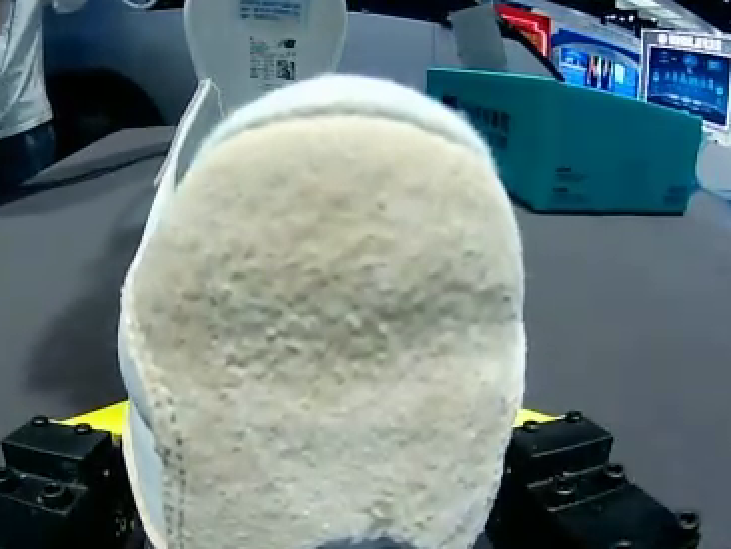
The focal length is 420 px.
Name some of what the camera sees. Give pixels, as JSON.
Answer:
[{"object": "tongue", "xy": [265, 7]}]

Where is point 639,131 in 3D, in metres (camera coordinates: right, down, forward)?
(0.330, -0.158, 0.404)

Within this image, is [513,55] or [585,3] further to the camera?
[585,3]

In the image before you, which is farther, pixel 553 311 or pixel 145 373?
pixel 553 311

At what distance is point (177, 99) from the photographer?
2.153 meters

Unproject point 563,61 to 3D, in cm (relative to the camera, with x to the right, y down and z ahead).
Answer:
(281.9, -281.0, 483.5)

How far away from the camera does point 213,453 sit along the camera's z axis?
48 millimetres

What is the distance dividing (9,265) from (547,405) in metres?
0.356

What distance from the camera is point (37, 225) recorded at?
30.2 centimetres

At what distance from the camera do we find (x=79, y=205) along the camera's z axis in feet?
1.168

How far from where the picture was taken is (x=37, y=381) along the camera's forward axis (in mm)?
147

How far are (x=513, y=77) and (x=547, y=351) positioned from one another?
1.147 feet

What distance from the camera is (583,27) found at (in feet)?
15.939

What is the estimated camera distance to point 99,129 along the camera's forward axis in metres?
2.063

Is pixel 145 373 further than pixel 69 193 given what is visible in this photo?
No

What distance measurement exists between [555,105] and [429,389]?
41.4 centimetres

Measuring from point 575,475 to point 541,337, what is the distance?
0.538 feet

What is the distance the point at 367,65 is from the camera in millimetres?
2361
